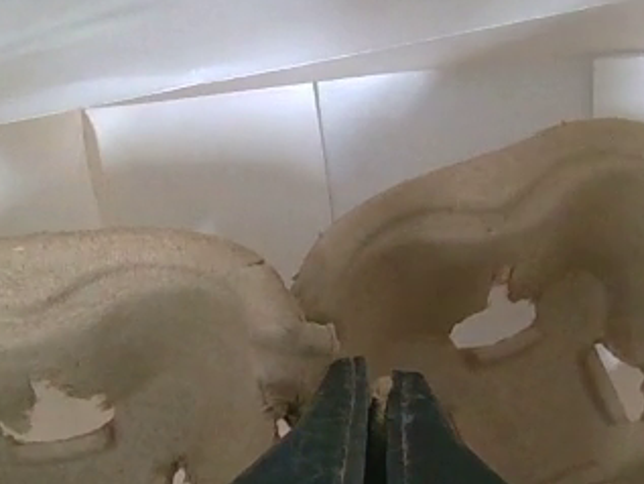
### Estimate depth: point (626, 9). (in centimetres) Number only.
20

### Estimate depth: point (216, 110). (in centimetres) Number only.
23

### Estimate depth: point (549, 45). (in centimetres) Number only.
21

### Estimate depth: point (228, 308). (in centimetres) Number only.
15

